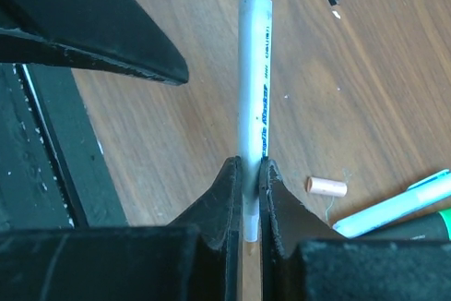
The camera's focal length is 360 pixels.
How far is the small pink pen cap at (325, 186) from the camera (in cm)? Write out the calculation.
Physical size ≈ 3.3 cm
Edges: (306, 184), (346, 190)
Size in the image = √((346 - 306)² + (190 - 184)²) = 40 px
Distance = focal length · physical size / size in the image = 360 · 3.3 / 40 = 29.7 cm
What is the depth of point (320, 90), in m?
0.312
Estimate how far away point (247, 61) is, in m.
0.140
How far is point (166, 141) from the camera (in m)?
0.292
